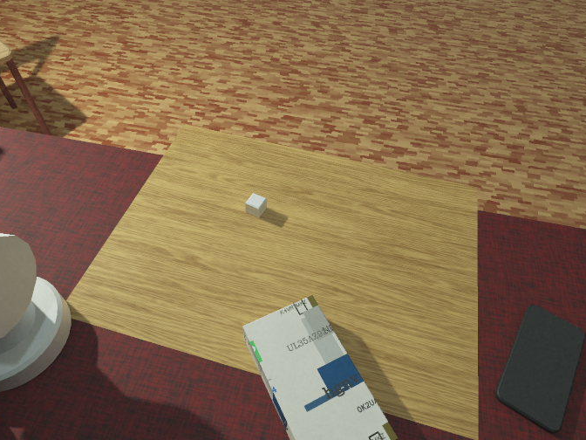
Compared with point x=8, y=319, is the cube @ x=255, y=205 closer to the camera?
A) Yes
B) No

B

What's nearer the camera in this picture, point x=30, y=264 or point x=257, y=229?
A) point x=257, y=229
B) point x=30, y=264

B

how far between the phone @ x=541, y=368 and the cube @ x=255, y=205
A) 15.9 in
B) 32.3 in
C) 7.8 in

A

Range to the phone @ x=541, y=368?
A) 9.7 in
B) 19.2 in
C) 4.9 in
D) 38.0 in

B

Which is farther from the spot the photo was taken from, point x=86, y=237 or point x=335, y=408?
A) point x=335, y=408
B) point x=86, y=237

B

